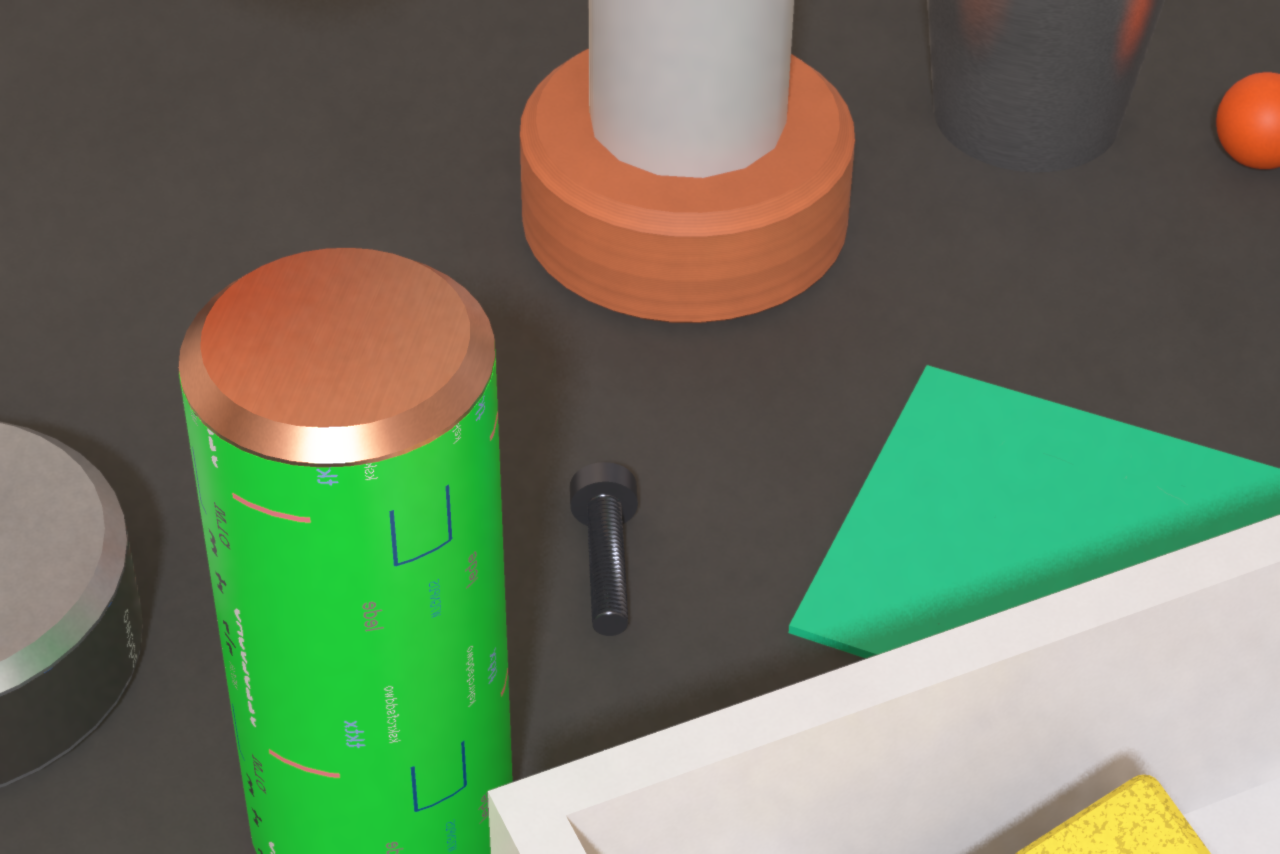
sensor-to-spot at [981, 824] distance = 49.3 cm
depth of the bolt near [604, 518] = 57.2 cm
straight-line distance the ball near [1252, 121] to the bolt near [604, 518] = 21.4 cm
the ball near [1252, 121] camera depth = 66.5 cm
